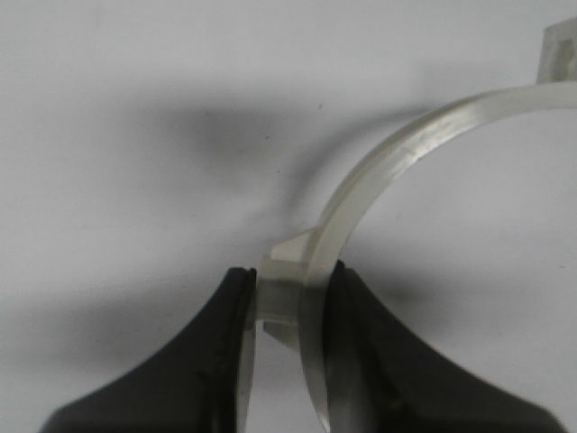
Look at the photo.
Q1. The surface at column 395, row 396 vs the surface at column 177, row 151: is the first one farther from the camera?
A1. no

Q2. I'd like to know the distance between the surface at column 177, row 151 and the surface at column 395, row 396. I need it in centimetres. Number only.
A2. 11.7

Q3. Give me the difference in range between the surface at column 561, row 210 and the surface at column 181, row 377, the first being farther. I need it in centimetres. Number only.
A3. 12.5

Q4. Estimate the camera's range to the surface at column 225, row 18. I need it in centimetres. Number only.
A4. 15.8

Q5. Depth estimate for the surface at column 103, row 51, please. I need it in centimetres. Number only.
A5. 15.0

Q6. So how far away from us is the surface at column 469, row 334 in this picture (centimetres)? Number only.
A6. 18.8

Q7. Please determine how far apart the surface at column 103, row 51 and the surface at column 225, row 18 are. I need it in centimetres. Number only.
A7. 4.3

